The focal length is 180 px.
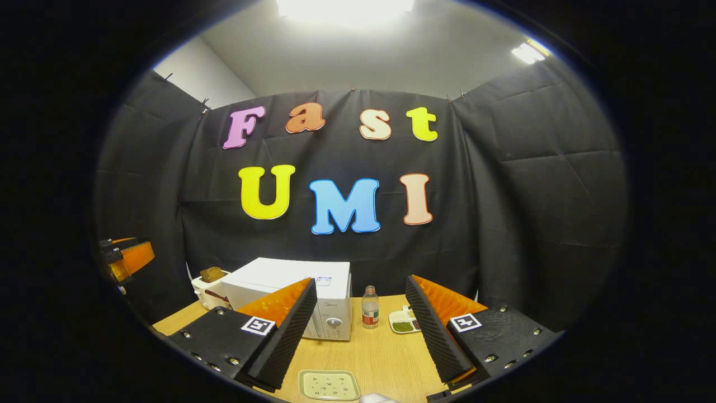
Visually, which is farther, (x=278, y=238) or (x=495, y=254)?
(x=278, y=238)

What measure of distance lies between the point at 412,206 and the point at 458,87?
1.261 meters

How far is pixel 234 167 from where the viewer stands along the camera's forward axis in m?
0.836

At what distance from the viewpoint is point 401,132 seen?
93.4cm

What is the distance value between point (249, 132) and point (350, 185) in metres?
0.729

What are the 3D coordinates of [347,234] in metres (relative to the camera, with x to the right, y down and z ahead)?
(-0.059, 0.165, 0.874)

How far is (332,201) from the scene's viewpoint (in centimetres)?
87.9

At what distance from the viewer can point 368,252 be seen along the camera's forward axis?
87.0 cm

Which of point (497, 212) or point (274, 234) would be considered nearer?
point (497, 212)

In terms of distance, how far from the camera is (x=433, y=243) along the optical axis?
0.871 m

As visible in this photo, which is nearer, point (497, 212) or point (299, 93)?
point (497, 212)

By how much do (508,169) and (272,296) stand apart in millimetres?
915

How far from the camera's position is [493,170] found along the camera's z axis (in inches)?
26.63

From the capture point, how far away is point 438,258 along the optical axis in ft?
2.837

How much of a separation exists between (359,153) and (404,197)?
0.349 meters

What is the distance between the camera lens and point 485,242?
2.212ft

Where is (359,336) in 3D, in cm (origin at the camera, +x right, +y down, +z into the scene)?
(0.3, 50.8, 45.6)

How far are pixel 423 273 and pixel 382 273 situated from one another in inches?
8.85

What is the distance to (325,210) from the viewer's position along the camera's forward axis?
2.869ft

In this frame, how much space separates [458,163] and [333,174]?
0.706 metres

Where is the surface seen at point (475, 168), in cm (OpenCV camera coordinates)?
(60.5, -21.7, 77.5)
